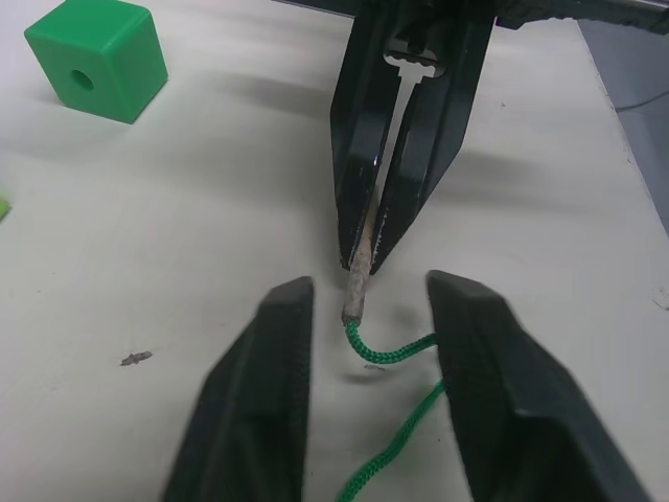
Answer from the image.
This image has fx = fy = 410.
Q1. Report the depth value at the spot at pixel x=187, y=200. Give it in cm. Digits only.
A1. 13.4

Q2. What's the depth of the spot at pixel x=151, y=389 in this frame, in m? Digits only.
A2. 0.102

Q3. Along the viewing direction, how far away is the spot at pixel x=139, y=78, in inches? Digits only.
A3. 5.7

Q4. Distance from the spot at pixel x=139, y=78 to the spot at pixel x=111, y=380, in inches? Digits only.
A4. 4.0

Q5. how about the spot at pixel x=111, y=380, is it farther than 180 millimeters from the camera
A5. No.

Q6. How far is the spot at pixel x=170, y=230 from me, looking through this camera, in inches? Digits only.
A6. 5.0

